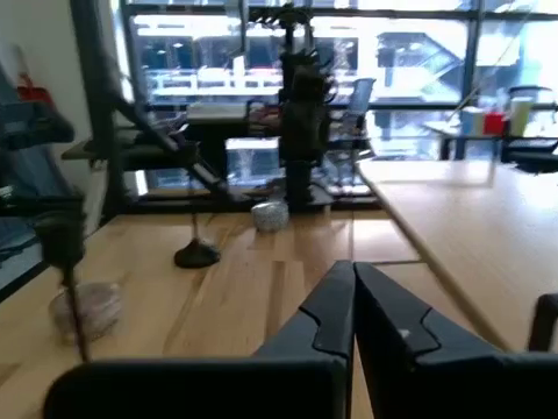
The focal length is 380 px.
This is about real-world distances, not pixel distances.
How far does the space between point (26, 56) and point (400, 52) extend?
3024 mm

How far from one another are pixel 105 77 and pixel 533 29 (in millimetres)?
3780

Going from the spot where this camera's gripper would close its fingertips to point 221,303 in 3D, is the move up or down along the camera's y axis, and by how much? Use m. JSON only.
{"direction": "down", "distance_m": 0.096}

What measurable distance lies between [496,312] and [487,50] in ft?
12.574

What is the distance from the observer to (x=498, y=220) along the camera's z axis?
0.286 meters

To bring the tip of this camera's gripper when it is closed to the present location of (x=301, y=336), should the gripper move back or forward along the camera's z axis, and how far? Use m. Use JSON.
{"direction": "back", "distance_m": 0.044}

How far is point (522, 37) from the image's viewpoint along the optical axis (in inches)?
123.84

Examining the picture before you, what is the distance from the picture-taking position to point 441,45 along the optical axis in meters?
3.241

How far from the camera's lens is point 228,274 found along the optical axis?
0.540 metres

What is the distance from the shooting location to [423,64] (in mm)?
3301

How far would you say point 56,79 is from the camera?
3.144 m

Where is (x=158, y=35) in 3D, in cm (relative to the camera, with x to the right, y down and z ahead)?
(-100.1, -146.2, 330.1)

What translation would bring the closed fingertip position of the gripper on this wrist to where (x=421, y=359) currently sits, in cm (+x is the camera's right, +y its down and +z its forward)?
(-0.2, 0.4, -5.2)

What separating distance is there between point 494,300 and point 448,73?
12.114 ft

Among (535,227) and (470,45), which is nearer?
(535,227)

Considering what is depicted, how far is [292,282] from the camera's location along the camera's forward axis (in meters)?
0.510

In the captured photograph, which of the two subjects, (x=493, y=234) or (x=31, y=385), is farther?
(x=31, y=385)

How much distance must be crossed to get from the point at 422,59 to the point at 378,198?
342.5cm

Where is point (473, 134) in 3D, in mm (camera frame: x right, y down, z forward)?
(1249, -482, 2294)

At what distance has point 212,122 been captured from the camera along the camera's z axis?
3.775ft

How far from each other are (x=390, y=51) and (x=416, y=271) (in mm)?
3244

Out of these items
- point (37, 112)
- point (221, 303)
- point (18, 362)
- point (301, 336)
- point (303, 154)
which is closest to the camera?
point (301, 336)

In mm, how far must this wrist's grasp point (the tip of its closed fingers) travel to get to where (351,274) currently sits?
16

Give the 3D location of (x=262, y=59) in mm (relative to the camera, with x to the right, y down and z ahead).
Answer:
(-137, -1289, 3296)

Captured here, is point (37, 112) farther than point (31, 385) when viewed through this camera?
Yes

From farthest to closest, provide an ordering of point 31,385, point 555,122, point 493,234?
point 555,122 > point 31,385 > point 493,234

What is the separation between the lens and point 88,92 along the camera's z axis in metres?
0.721
